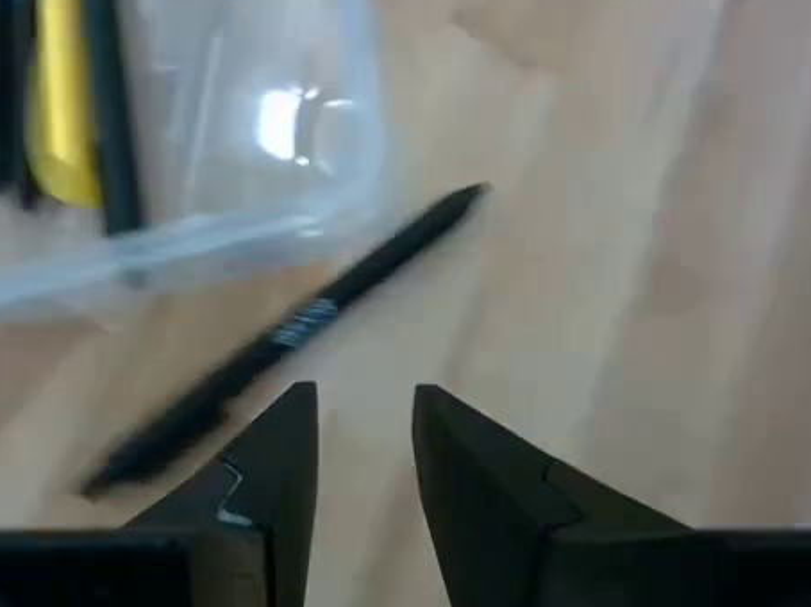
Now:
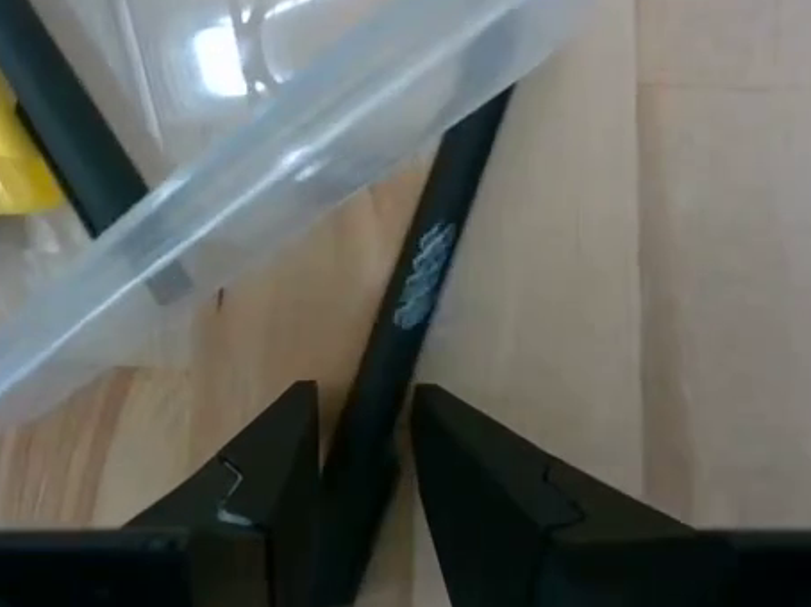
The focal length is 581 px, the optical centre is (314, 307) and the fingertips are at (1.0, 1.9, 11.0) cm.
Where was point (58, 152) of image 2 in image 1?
[108, 178]
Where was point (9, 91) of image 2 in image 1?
[94, 132]
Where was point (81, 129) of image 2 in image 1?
[127, 175]
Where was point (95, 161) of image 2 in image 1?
[126, 196]
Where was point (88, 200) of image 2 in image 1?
[113, 211]
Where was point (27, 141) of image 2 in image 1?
[91, 164]
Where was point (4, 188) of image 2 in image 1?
[65, 184]
